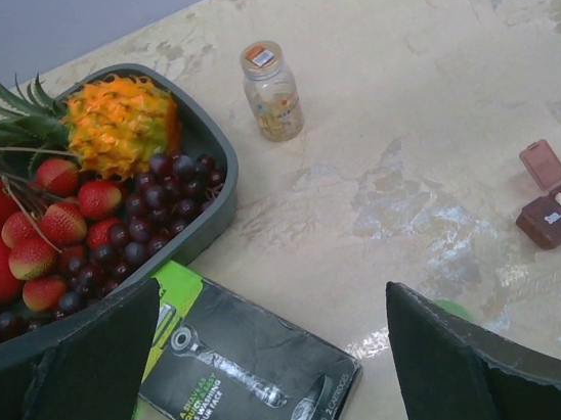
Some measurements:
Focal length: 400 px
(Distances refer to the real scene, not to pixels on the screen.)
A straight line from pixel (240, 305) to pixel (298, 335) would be 5.1 cm long.
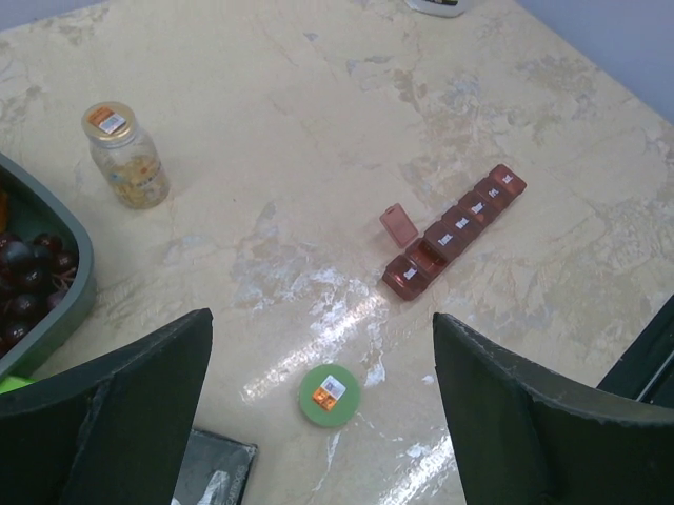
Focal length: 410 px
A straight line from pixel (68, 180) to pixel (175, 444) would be 38.2 cm long.
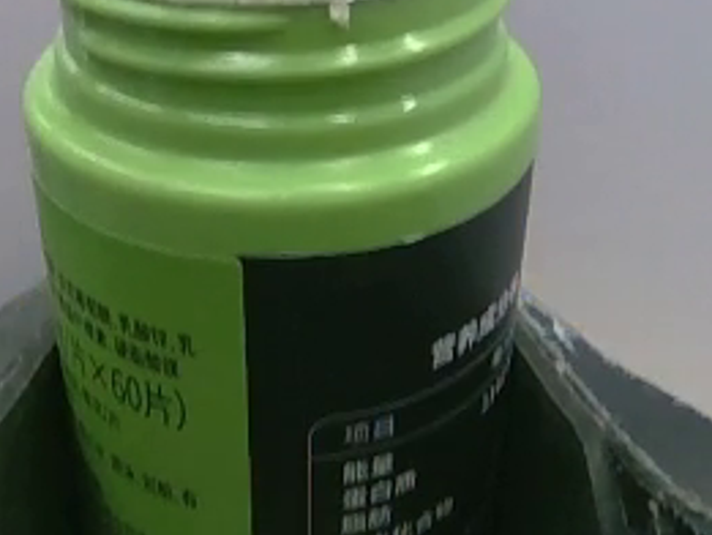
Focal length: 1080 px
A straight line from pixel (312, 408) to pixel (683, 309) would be 63.0 cm long.
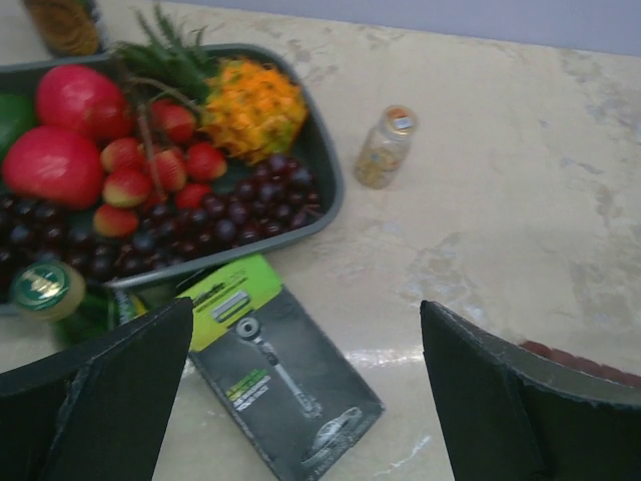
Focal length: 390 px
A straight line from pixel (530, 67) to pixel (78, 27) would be 64.9 cm long.
